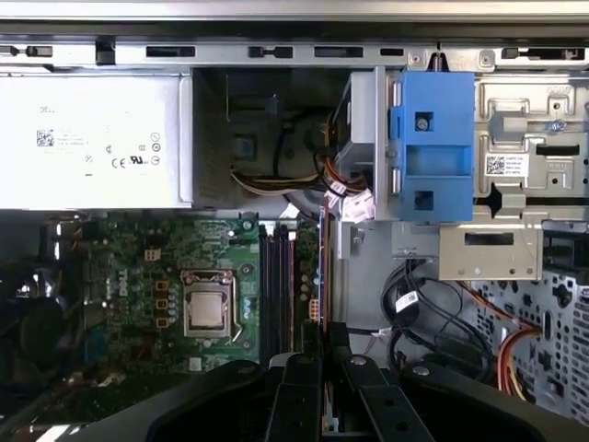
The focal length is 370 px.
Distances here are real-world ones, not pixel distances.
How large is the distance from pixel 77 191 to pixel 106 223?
0.157m

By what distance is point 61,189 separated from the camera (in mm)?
211

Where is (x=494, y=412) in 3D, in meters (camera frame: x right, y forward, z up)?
(0.047, 0.085, -0.045)

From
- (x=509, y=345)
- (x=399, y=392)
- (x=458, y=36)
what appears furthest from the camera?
(x=509, y=345)

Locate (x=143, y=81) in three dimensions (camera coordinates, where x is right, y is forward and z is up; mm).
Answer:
(-88, 209, 83)

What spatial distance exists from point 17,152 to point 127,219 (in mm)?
151

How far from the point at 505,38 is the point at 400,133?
7.5 centimetres

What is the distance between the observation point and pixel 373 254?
1.223ft

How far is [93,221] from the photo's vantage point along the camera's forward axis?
1.143ft

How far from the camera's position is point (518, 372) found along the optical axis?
29.9 cm

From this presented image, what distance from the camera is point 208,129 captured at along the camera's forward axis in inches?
9.79

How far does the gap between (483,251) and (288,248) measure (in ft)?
0.586

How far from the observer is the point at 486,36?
0.639 feet

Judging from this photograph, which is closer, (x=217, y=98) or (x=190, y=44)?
(x=190, y=44)

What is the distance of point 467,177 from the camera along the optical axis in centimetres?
19.8

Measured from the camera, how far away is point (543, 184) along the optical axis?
0.209 meters

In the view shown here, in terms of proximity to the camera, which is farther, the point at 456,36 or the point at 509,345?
the point at 509,345

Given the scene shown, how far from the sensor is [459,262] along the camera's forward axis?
0.210m

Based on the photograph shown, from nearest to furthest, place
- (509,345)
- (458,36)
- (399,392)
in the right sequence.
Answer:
(399,392), (458,36), (509,345)

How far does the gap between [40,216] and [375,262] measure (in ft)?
0.983

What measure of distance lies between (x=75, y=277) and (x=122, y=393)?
11.7 cm

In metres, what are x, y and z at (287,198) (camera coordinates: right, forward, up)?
(-0.007, 0.358, 0.026)

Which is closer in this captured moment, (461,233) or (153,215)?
(461,233)
